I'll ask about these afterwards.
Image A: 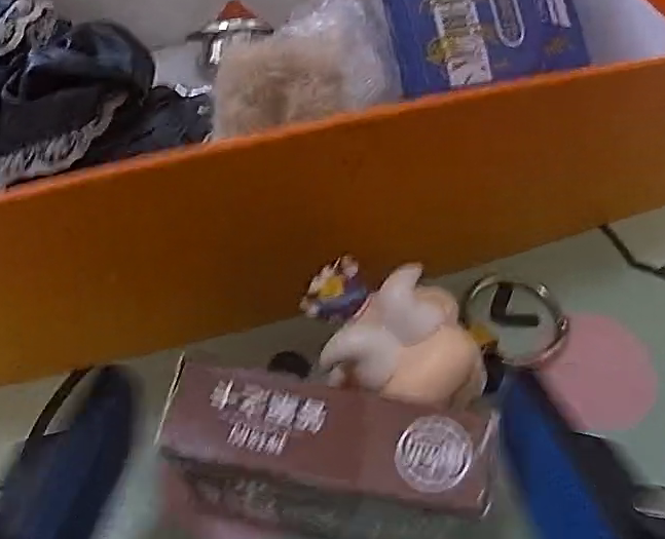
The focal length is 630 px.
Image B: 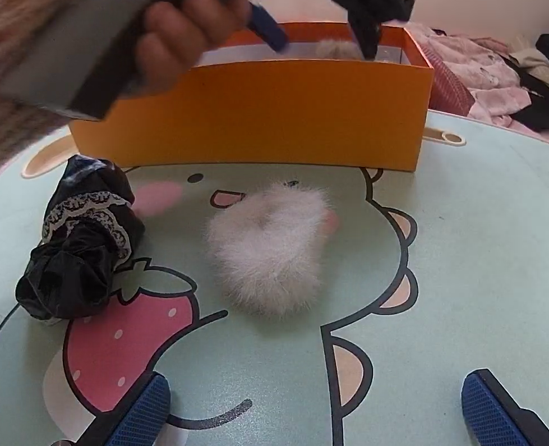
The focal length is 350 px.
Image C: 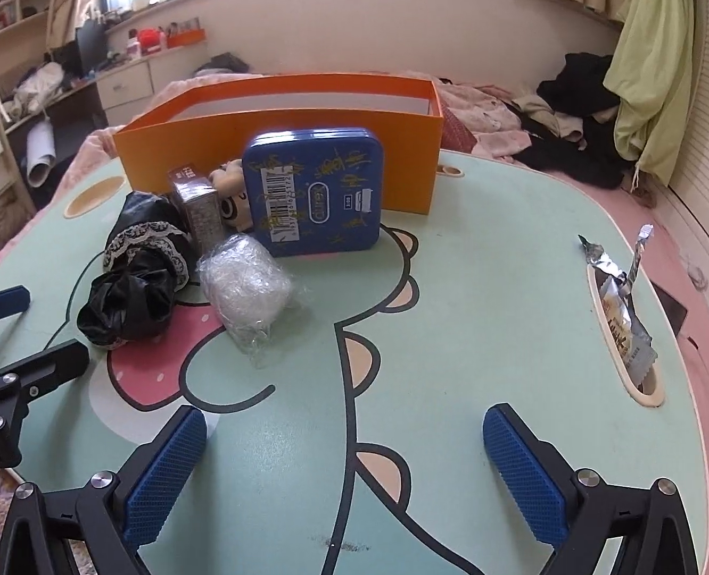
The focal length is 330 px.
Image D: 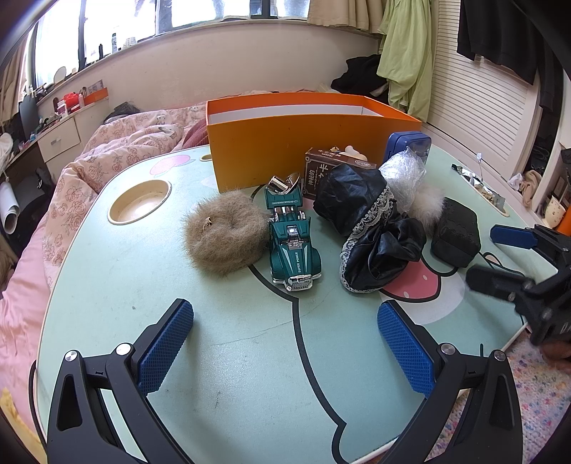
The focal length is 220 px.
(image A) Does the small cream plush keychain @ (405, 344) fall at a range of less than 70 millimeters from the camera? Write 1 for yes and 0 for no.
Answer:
0
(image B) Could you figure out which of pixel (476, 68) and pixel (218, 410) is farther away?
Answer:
Pixel (476, 68)
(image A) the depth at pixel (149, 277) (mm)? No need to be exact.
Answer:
123 millimeters
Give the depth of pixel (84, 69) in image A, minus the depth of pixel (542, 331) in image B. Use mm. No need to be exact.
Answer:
36 millimeters
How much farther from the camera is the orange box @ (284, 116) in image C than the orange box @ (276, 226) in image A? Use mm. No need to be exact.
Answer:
48 millimeters
